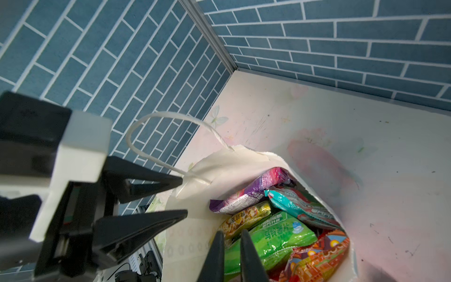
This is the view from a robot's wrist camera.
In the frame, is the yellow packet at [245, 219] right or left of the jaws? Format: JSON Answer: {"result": "right"}
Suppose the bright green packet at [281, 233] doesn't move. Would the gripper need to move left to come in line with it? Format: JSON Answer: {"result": false}
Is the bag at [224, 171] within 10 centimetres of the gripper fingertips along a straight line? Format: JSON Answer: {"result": false}
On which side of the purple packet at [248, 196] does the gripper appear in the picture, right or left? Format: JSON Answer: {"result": "left"}
